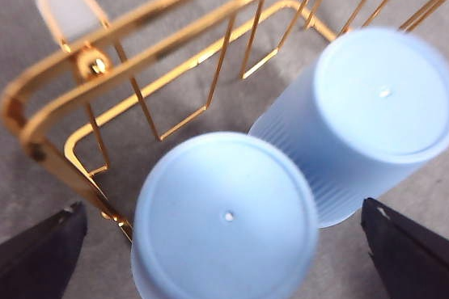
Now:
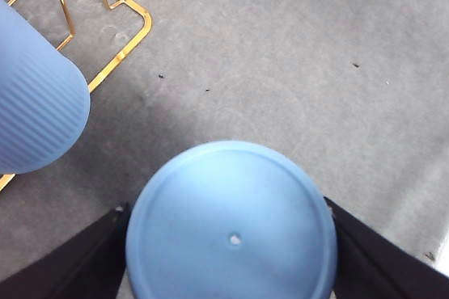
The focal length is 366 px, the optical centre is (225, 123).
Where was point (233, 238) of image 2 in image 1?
moved
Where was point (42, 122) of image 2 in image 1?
hidden
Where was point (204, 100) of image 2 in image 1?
[434, 190]
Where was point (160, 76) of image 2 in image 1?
hidden
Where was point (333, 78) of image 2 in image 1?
out of view
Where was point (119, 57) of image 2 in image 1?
hidden
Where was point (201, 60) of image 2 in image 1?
hidden
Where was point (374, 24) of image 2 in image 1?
out of view
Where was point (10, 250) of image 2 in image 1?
out of view
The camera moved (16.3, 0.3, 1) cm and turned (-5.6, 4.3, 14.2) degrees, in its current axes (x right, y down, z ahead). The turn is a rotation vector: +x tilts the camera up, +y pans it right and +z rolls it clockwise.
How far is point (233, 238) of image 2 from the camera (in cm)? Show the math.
Match in image 1: it moved, so can't triangulate
Depth by eye ≈ 10.0 cm
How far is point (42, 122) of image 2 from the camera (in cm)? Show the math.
Match in image 1: hidden, so can't triangulate
Depth by eye ≈ 19.3 cm
